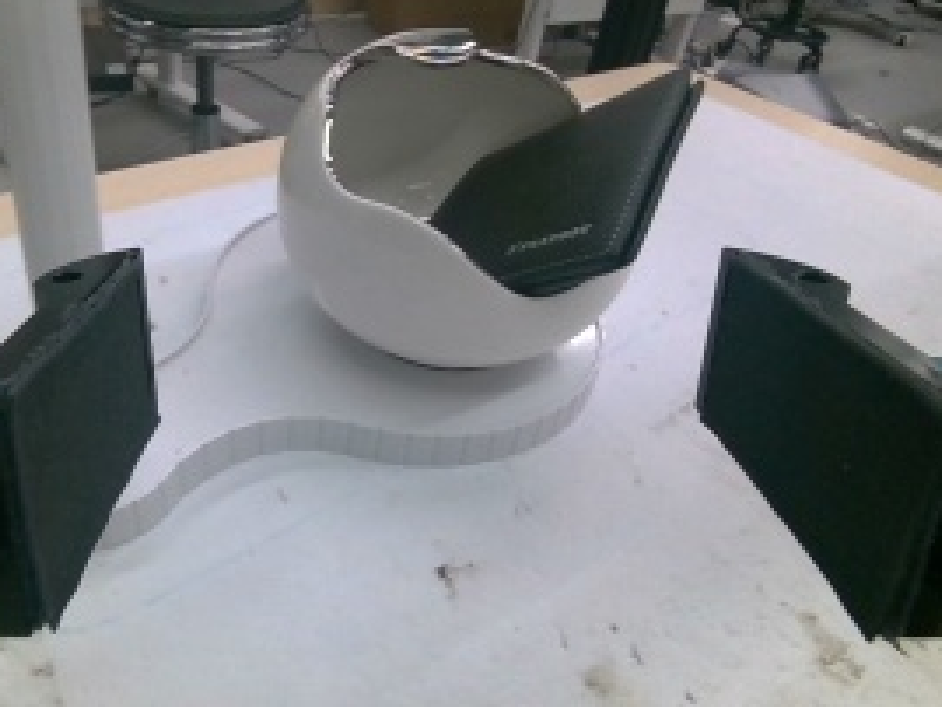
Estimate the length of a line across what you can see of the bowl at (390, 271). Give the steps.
Actual span ≈ 12.1 cm
Edge pixels: (389, 35), (487, 364)
Apparent span = √((487 - 389)² + (364 - 35)²) = 343 px
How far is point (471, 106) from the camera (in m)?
0.328
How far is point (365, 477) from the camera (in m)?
0.261
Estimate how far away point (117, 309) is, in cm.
9.0
